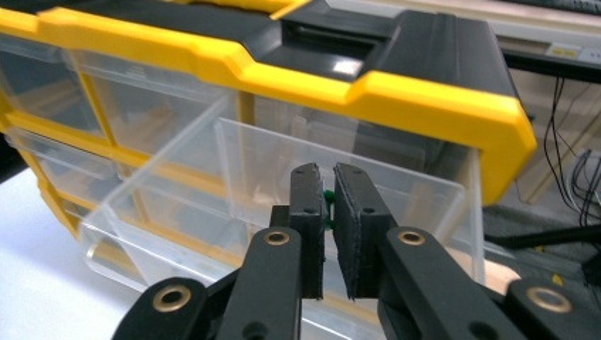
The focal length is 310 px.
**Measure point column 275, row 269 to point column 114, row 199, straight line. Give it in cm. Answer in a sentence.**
distance from point column 275, row 269 to point column 114, row 199 is roughly 7.0 centimetres

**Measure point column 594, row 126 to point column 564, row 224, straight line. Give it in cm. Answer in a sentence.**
distance from point column 594, row 126 to point column 564, row 224 is roughly 43.4 centimetres

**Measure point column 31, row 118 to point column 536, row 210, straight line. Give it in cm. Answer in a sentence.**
distance from point column 31, row 118 to point column 536, row 210 is roughly 172.9 centimetres

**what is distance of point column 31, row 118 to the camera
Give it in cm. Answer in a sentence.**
The z-distance from the camera to point column 31, row 118 is 27.2 centimetres.

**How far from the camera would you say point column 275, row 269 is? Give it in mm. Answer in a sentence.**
The camera is separated from point column 275, row 269 by 61 millimetres.

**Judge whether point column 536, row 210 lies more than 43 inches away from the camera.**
Yes.

